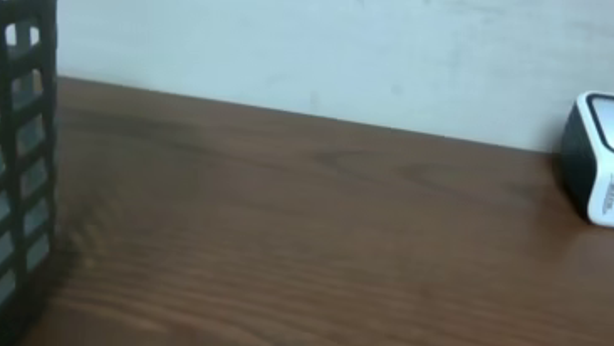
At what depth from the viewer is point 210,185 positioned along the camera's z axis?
468 millimetres

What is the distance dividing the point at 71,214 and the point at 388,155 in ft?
0.979

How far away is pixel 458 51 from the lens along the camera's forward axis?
0.576 meters

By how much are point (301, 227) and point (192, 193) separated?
0.097 m

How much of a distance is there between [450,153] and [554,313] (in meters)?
0.241

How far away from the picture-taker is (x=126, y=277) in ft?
1.169

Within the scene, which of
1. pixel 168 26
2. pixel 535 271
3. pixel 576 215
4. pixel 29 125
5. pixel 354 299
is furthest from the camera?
pixel 168 26

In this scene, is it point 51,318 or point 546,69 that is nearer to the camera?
point 51,318

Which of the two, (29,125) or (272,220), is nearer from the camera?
(29,125)

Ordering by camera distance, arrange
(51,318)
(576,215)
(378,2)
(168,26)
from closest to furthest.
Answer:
(51,318) < (576,215) < (378,2) < (168,26)

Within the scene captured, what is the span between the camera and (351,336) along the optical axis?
1.081 feet

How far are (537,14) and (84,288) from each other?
48.4 cm

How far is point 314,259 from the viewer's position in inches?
15.51

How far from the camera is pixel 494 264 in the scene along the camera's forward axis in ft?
1.345

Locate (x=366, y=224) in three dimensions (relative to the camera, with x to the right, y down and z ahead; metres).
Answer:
(0.049, 0.042, 0.441)

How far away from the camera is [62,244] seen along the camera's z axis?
38.0cm

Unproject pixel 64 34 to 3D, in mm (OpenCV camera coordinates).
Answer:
(-270, -154, 635)

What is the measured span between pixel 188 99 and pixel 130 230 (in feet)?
0.828

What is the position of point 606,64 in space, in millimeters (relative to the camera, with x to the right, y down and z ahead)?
(316, -114, 560)

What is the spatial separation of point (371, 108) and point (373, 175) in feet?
0.428

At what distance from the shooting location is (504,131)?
61.0 cm

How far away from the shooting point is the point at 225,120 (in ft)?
1.933

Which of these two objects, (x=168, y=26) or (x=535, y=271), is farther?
(x=168, y=26)
